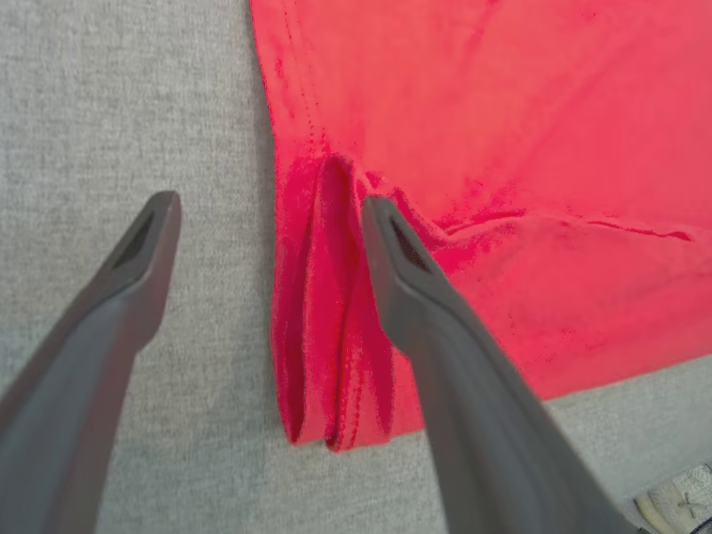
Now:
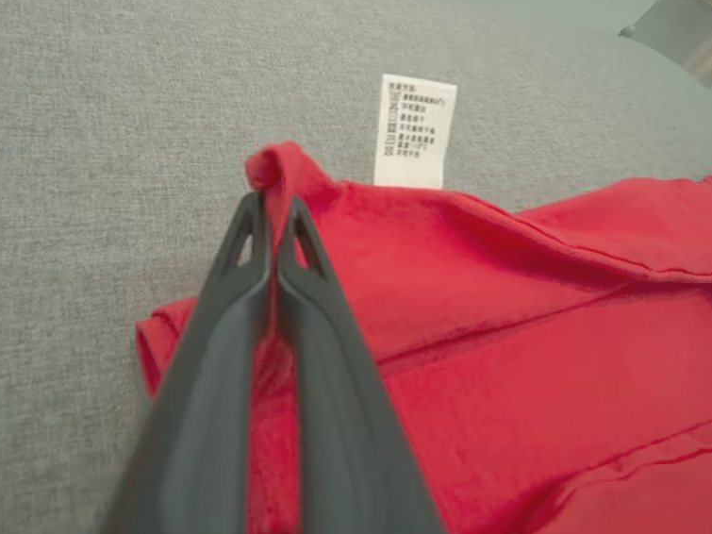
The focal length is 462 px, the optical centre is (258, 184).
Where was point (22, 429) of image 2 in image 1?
[149, 63]
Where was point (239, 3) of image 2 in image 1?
out of view
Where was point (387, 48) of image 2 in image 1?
out of view
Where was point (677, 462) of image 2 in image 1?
[619, 234]
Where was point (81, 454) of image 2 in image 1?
[189, 90]
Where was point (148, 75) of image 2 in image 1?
out of view
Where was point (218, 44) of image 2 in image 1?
out of view
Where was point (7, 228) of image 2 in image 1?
out of view
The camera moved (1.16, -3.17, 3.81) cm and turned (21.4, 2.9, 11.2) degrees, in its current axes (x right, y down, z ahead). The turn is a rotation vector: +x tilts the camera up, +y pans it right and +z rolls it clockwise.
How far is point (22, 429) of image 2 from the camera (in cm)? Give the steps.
Match in image 1: (149, 63)
Lens distortion: small
With the camera's turn undone = (149, 63) rotated by (-21.4, -2.9, -11.2) degrees = (122, 263)
Disparity in y = 263 - 429 = -166 px
Pixels from centre = 263 - 184 = 79 px
Depth = (focal length · move down - pixels from centre · move ahead) / disparity = (462 · (-3.17) - 79 · 3.81) / (-166) = (-1464.54 - 300.99) / (-166) = -1765.53 / (-166) = 10.6 cm
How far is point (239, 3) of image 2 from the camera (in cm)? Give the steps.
Match in image 1: out of view, so can't triangulate
Depth by eye ≈ 25.1 cm
